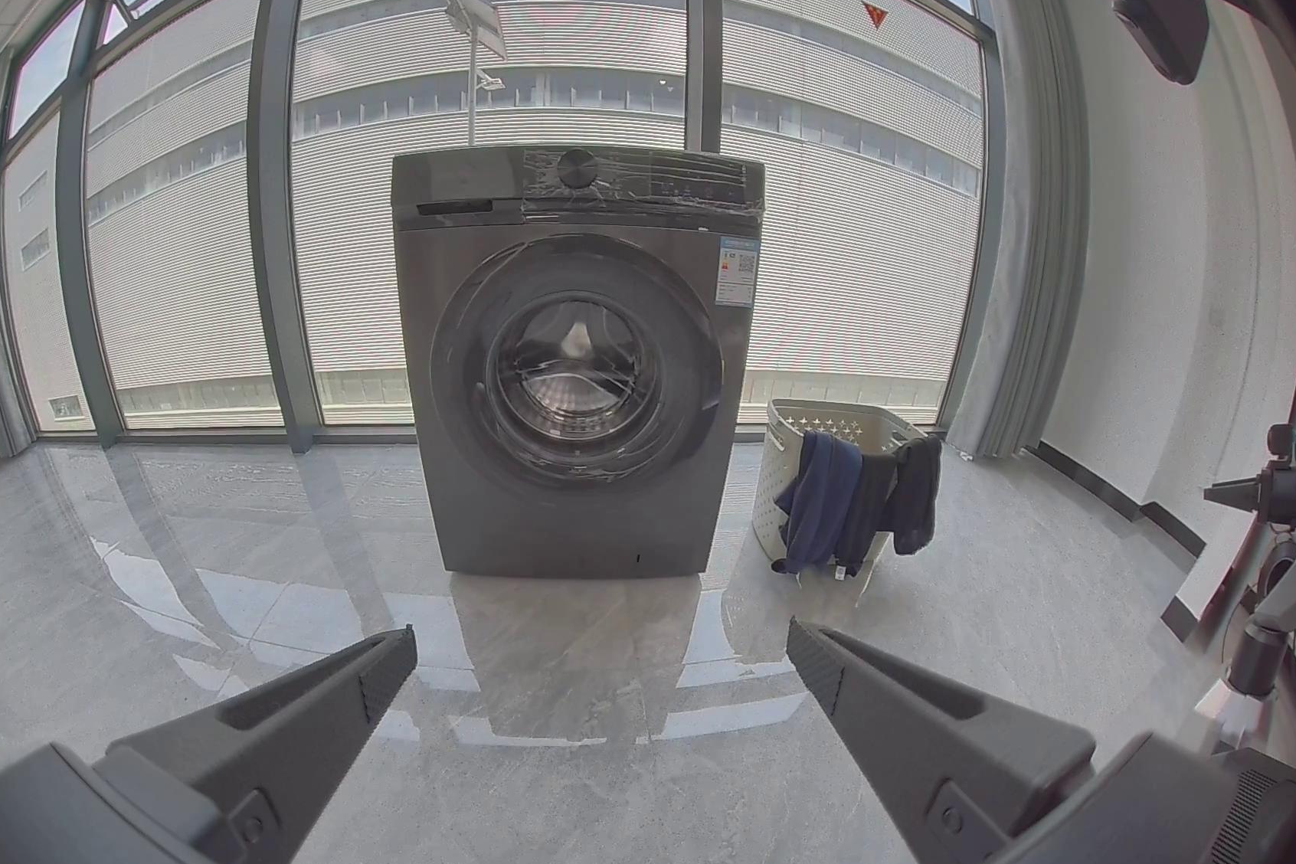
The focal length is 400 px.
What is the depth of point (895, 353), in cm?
150.2
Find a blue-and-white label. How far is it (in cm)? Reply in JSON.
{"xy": [739, 251], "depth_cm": 57.0}
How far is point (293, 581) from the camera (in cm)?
77.0
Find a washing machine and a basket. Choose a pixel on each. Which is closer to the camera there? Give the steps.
Washing machine: at (575, 288), depth: about 59.2 cm
Basket: at (872, 427), depth: about 94.9 cm
Compare the depths: 59.2 < 94.9
Closer to the camera: washing machine
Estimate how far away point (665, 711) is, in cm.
57.2
